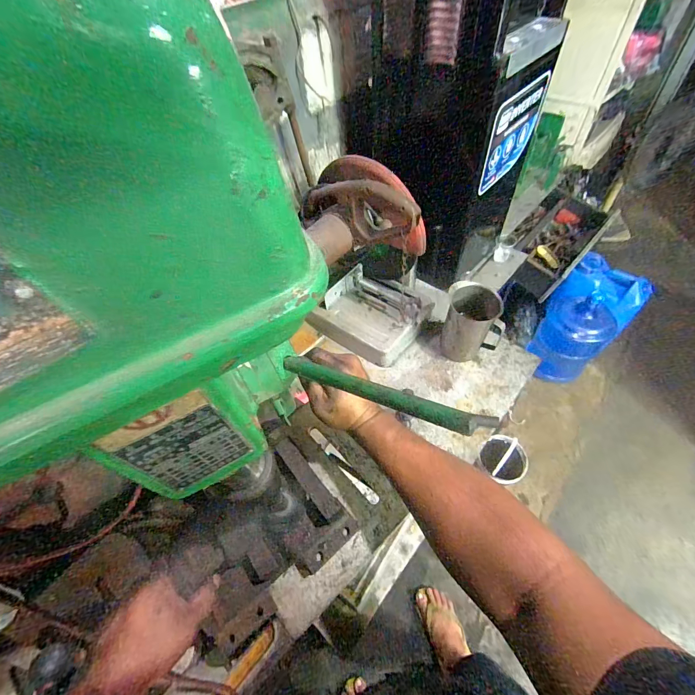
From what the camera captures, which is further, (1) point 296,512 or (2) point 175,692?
(2) point 175,692

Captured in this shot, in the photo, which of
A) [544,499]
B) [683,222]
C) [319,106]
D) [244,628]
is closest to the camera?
[244,628]

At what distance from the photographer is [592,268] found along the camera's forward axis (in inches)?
62.68

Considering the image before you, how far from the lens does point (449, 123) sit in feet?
2.848

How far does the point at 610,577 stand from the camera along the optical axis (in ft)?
4.211

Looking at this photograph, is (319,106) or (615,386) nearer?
(319,106)

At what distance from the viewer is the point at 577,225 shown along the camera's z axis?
153.2 centimetres

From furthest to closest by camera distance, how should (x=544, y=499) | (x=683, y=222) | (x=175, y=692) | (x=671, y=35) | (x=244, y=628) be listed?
1. (x=683, y=222)
2. (x=671, y=35)
3. (x=544, y=499)
4. (x=175, y=692)
5. (x=244, y=628)

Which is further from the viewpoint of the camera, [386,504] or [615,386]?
[615,386]

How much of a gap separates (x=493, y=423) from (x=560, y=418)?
3.259 ft

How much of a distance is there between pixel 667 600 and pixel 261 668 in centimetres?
140.0

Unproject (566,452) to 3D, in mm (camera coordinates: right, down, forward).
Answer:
(983, 472, 1552)

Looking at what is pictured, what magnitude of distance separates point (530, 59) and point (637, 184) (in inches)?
79.15

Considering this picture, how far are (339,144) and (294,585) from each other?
113.1 cm

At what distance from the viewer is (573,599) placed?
267mm

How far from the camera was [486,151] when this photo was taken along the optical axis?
32.12 inches

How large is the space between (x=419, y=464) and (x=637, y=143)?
8.430 feet

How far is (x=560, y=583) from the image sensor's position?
0.274 meters

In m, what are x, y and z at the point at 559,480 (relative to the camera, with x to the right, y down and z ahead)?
(0.904, 0.566, 1.472)

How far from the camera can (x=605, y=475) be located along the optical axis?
1.491 metres

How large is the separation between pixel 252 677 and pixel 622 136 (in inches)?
116.76

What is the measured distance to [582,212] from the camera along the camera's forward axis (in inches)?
60.41

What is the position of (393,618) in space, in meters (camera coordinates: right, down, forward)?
(0.161, 0.956, 1.219)
